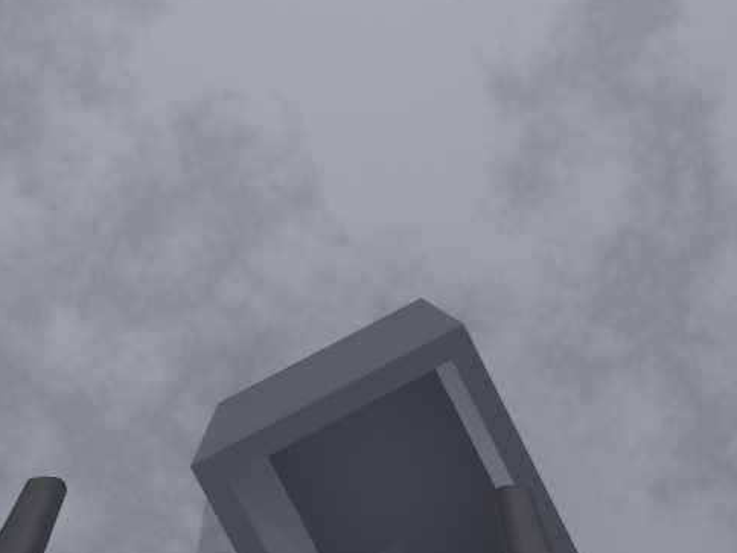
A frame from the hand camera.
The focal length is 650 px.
At what distance from the camera does point (708, 508) appear? 24.2 cm
Find the depth of the bin at pixel (378, 477). 22.5 cm
Is point (300, 83) out past 10 cm from the camera? Yes or no? yes
What's the distance from my viewpoint to point (206, 188)? 21.4 cm
What's the range from the camera to point (587, 12)? 22.3 cm
Can you tell how far point (542, 308) is from the camera? 23.0 cm
distance from point (587, 12) to the bin at pixel (378, 477)? 17.5 cm
How far is point (206, 188) from point (708, 508)? 21.1 cm
